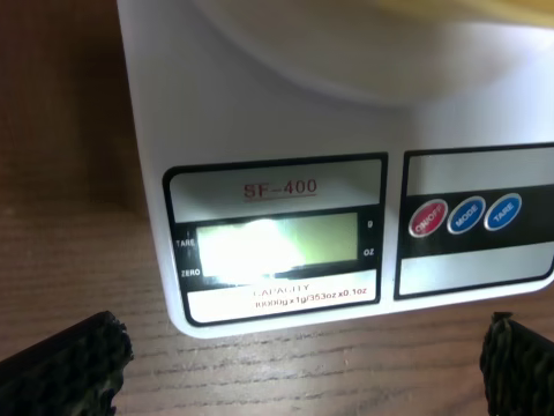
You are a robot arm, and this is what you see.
Query: Robot: what's my move to the yellow scoop in my own frame, on all axes?
A) left 3.7 cm, up 7.4 cm, back 0.6 cm B) right 3.7 cm, up 7.4 cm, back 0.6 cm C) right 3.7 cm, down 7.4 cm, back 0.6 cm D) left 3.7 cm, down 7.4 cm, back 0.6 cm
Result: B
